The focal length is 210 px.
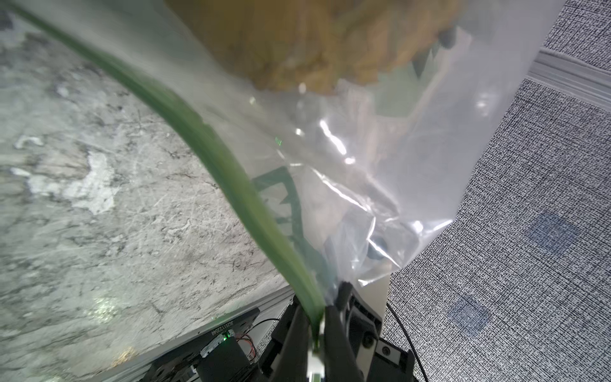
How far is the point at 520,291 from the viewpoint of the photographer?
1.497 ft

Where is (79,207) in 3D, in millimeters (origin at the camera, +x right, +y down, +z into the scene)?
(-116, 6, 106)

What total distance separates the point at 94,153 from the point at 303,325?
117 millimetres

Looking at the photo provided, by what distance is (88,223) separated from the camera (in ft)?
0.371

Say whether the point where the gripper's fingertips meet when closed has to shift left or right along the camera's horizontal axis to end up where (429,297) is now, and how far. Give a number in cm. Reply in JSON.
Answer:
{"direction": "right", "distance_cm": 29.0}

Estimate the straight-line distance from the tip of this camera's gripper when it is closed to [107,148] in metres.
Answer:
0.120

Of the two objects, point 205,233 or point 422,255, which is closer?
point 205,233

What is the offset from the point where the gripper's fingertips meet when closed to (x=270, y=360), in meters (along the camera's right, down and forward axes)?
(-0.027, 0.052, 0.044)

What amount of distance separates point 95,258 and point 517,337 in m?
0.699

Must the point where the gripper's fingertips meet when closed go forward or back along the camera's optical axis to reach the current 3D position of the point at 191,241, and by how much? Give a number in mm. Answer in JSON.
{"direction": "forward", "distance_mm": 84}

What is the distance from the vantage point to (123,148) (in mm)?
105

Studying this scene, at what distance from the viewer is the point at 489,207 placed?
49.7 cm

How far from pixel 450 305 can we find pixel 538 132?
419 mm

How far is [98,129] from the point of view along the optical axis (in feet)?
0.309

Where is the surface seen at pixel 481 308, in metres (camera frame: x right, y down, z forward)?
(0.385, 0.241, 0.478)

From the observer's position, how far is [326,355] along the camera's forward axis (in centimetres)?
6.8

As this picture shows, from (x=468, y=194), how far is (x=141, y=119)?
62.3 cm

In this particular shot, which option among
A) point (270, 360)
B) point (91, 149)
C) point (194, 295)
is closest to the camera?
point (91, 149)

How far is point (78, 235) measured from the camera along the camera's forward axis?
0.113 m

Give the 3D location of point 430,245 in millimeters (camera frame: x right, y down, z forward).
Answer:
(299, 121, 532)

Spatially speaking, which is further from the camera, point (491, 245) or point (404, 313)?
point (404, 313)

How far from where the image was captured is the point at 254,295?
37.5 centimetres

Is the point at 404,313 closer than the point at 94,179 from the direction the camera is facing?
No

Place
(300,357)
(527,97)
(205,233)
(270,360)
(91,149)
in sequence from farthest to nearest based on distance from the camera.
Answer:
(527,97) > (205,233) > (270,360) > (91,149) > (300,357)

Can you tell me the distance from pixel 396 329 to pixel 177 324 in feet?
1.648

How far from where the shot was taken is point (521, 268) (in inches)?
18.12

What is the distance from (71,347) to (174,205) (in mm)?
122
